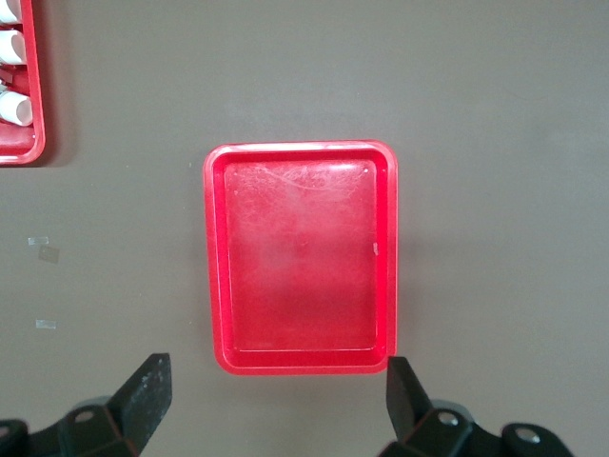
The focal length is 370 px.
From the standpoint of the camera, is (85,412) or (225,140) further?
(225,140)

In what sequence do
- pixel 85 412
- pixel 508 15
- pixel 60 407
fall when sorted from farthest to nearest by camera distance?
pixel 60 407, pixel 508 15, pixel 85 412

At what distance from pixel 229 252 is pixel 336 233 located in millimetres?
160

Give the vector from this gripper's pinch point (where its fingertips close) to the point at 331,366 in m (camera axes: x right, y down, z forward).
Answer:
(0.047, 0.140, 0.377)

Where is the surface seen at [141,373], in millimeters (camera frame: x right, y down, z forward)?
(-59, 51, 131)

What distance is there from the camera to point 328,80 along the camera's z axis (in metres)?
0.51

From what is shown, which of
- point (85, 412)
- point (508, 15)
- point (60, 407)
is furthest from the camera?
point (60, 407)

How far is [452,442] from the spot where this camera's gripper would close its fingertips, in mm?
84

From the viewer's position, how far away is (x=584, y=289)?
54.1cm

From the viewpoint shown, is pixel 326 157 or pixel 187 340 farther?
pixel 187 340

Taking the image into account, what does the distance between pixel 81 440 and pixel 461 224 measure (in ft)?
1.73

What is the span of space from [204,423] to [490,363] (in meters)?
0.46

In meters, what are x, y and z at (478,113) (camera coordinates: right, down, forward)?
(0.241, -0.163, 0.514)

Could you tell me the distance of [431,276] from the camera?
0.55m

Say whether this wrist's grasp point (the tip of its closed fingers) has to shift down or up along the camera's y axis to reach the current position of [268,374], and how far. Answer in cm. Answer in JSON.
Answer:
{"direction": "down", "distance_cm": 15.4}

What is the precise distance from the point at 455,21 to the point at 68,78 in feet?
1.81

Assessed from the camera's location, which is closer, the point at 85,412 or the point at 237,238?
the point at 85,412

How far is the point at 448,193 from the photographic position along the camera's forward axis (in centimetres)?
52.9

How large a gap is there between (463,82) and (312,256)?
325 mm

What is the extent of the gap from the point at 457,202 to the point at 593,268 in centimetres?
22.6

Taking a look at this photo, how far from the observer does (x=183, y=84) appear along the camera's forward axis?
520 mm

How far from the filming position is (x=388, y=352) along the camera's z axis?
0.54 m

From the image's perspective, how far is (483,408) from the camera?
569 millimetres

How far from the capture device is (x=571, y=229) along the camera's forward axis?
53.1 cm

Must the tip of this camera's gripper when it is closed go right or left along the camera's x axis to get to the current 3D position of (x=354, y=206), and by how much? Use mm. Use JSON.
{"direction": "right", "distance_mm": 79}

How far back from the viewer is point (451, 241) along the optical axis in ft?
1.76

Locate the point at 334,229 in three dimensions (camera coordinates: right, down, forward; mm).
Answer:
(40, 0, 539)
